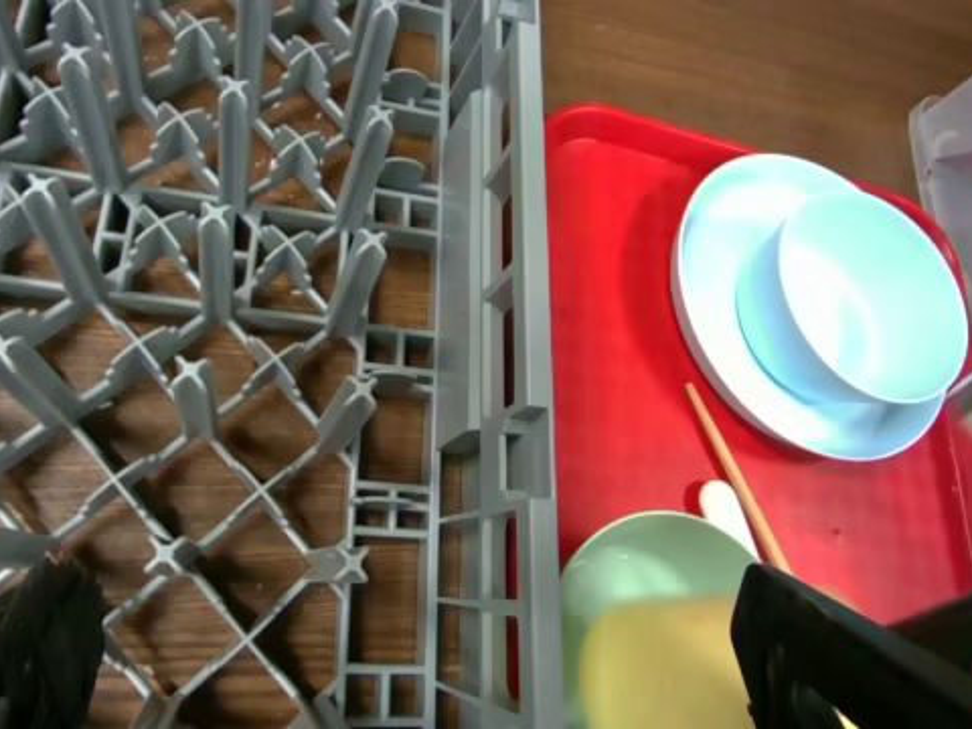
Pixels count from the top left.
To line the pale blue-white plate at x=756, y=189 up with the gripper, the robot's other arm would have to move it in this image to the left.
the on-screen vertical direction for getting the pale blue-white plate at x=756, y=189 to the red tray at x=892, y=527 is down
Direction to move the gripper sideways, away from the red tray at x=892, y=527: left.
